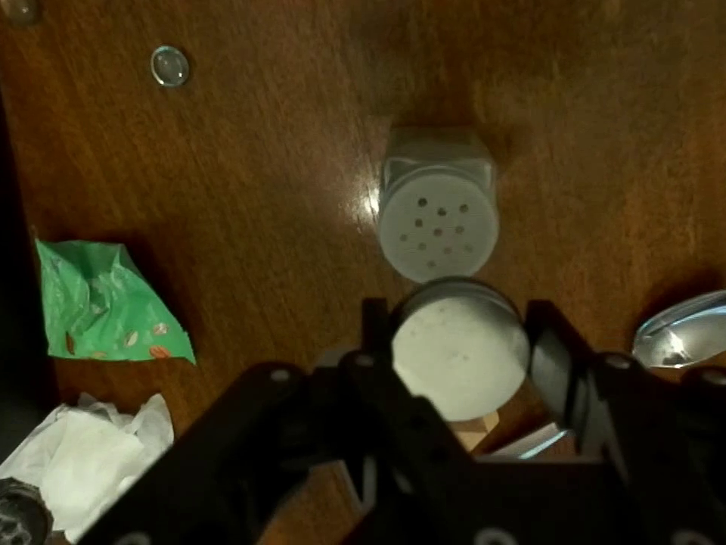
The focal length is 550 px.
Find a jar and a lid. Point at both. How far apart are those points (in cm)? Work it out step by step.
Jar: pixel (438, 215), depth ~ 18.3 cm
Lid: pixel (460, 355), depth ~ 16.3 cm
Difference across the image ~ 4.3 cm
Depth difference = 18.3 - 16.3 = 2.0 cm
Distance = sqrt(difference across the image**2 + depth difference**2) = sqrt(4.3**2 + 2.0**2) = 4.7 cm
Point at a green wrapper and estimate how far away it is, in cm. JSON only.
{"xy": [108, 306], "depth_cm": 29.7}
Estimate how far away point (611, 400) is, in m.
0.10
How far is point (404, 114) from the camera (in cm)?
27.1
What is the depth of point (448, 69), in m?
0.26
